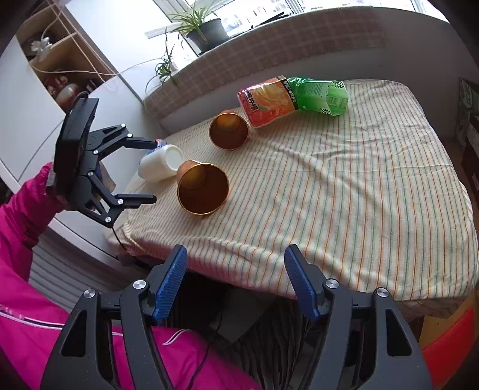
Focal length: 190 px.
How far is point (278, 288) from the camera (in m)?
0.151
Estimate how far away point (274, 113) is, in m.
0.294
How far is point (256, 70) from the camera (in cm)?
44.1
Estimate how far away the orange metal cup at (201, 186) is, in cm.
26.5
